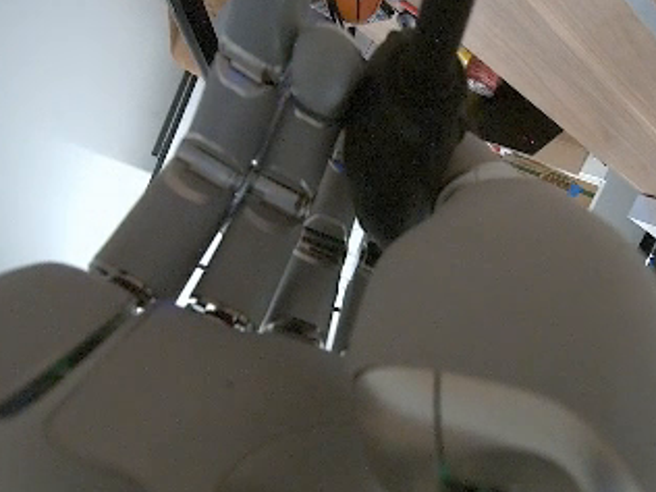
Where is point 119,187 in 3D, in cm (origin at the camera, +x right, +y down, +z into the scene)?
(-90.5, -24.1, 213.4)

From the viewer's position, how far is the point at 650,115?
453 millimetres

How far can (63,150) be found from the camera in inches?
79.20

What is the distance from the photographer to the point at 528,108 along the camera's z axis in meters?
0.775

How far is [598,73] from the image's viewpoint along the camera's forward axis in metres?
0.426

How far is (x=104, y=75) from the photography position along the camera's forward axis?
6.522ft

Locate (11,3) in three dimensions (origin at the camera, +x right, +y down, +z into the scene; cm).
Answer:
(-115.5, -83.3, 180.7)

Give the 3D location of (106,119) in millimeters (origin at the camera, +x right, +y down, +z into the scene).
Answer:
(-918, -498, 2038)

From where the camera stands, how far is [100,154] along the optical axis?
2.068 m

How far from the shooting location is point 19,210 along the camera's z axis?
2.019 m

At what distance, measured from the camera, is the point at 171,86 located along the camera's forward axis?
2086 millimetres

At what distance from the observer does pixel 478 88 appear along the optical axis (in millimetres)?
802
